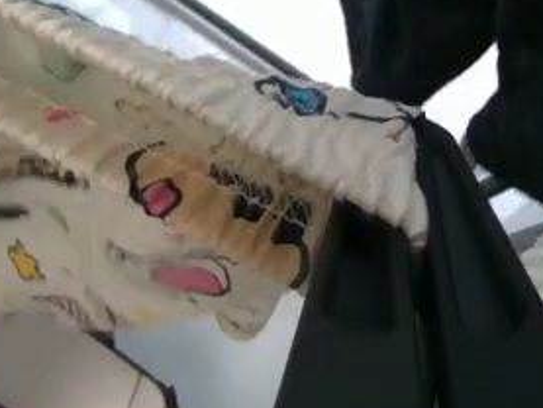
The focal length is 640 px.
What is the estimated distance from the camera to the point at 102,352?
623mm

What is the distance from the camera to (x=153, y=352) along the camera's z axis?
86.1 cm

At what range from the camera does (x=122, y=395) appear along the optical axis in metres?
0.616

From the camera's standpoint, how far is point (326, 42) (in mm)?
985

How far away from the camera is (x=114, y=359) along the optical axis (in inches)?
24.53

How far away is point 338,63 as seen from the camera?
97.7cm

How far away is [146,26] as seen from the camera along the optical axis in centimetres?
95.4
